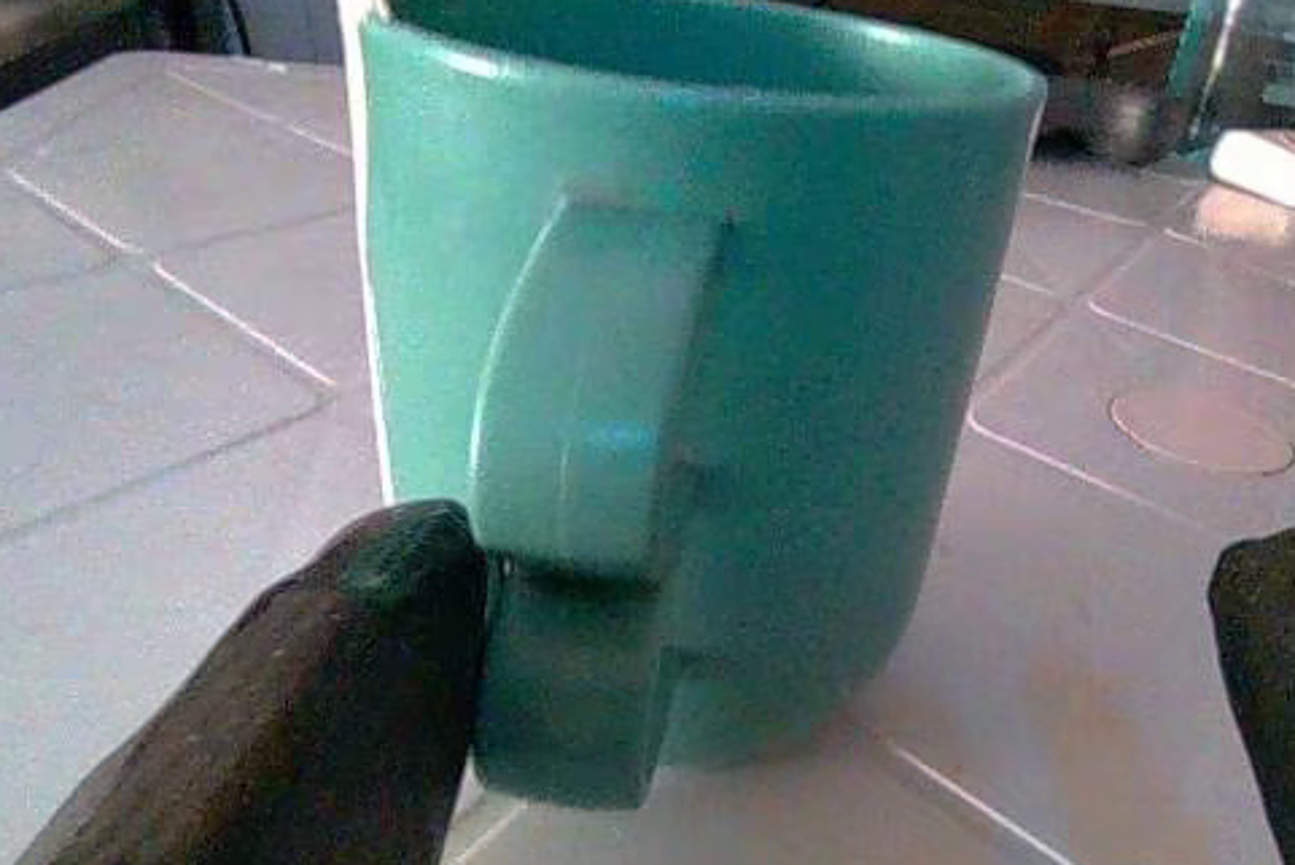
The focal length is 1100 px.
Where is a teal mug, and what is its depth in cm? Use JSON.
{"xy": [687, 235], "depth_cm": 9.6}
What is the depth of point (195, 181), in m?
0.37
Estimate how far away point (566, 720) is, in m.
0.09
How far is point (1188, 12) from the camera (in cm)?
58.6
